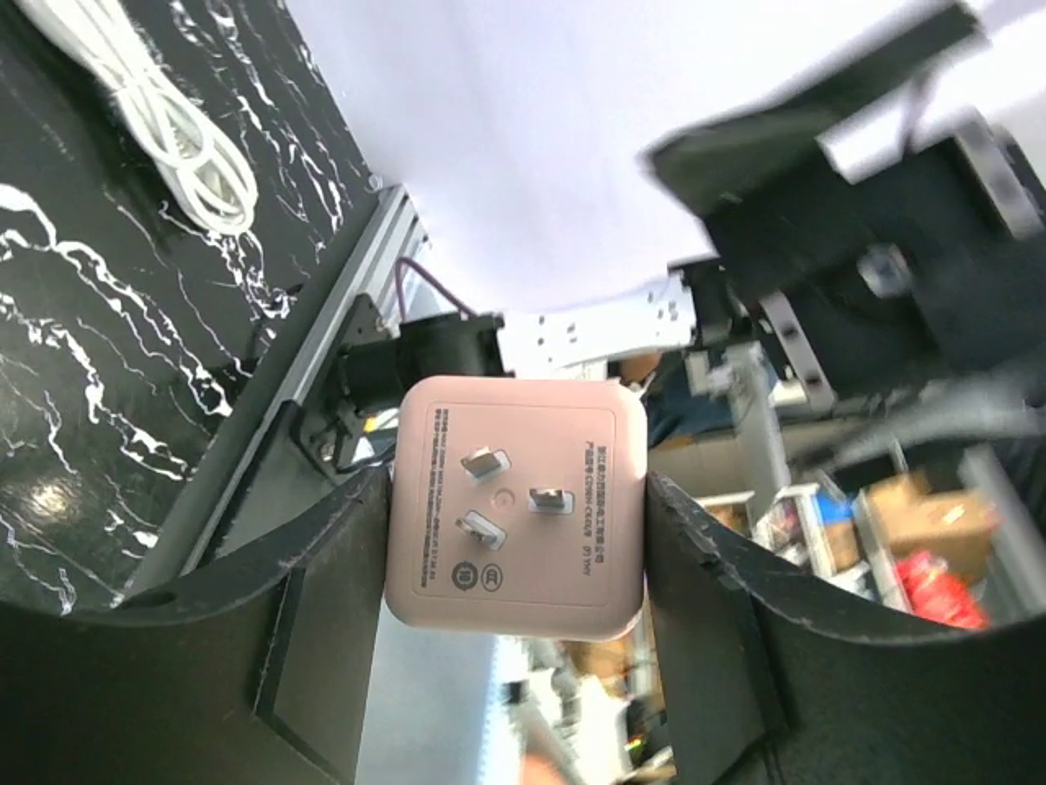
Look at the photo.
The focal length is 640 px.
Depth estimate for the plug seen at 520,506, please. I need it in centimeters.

About 13.9 centimeters from the camera.

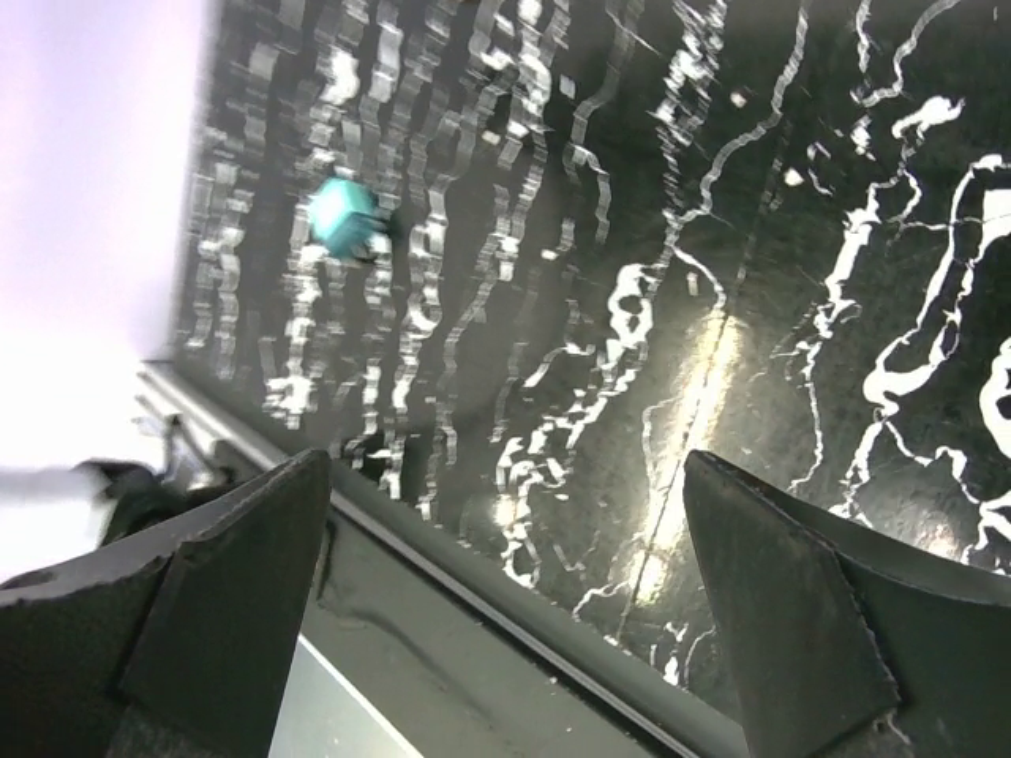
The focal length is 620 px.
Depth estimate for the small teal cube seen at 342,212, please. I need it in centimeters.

About 44.2 centimeters from the camera.

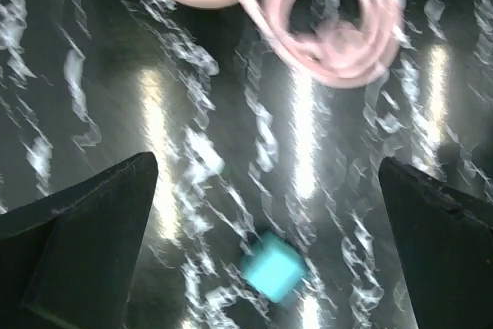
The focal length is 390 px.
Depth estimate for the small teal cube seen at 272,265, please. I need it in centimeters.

About 32.4 centimeters from the camera.

